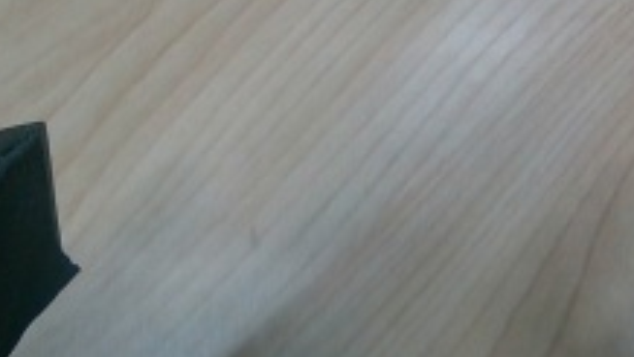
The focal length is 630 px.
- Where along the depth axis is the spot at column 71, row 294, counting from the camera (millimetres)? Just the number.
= 133
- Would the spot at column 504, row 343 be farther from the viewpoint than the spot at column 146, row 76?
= No
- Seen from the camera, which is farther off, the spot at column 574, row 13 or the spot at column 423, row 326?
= spot at column 574, row 13
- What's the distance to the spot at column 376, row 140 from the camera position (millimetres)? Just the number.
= 137
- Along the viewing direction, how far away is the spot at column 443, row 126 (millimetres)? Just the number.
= 136
